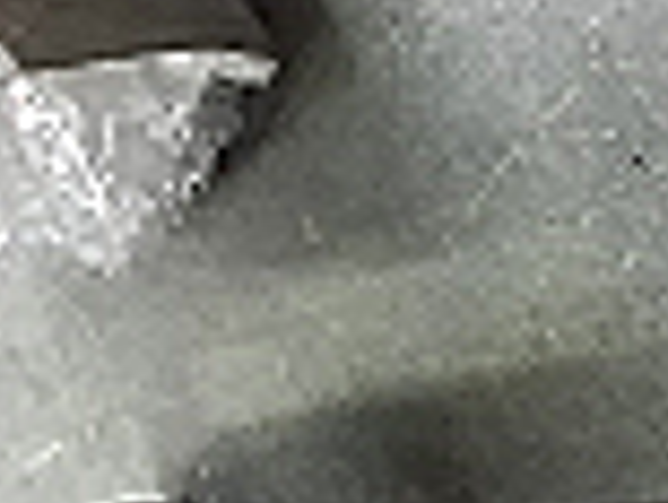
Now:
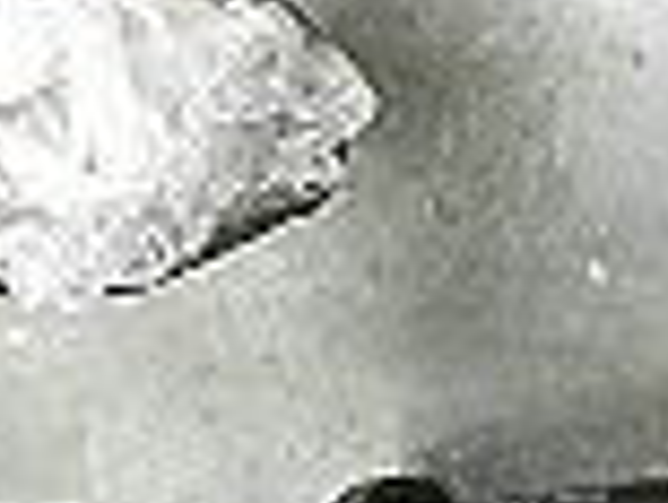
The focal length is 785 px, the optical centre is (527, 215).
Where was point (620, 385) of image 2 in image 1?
[357, 380]
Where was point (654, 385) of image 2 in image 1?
[396, 381]
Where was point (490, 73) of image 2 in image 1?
out of view
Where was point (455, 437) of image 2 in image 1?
[200, 448]
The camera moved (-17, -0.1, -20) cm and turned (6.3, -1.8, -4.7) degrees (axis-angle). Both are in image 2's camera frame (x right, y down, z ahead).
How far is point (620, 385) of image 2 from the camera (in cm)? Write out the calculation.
In image 1: (357, 380)
Lens distortion: small
Corrected for the turn = (357, 380) rotated by (-6.3, 1.8, 4.7) degrees = (361, 457)
Parallax in x = 361 - 620 = -259 px
Pixels from centre = 361 - 527 = -166 px
Depth = (focal length * move right - pixels from centre * move ahead) / parallax = (785 * (-17) - (-166) * (-20)) / (-259) = (-13345 - 3320) / (-259) = -16665 / (-259) = 64.3 cm
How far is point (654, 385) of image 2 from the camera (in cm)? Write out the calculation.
In image 1: (396, 381)
Lens distortion: small
Corrected for the turn = (396, 381) rotated by (-6.3, 1.8, 4.7) degrees = (401, 462)
Parallax in x = 401 - 654 = -253 px
Pixels from centre = 401 - 527 = -126 px
Depth = (focal length * move right - pixels from centre * move ahead) / parallax = (785 * (-17) - (-126) * (-20)) / (-253) = (-13345 - 2520) / (-253) = -15865 / (-253) = 62.7 cm
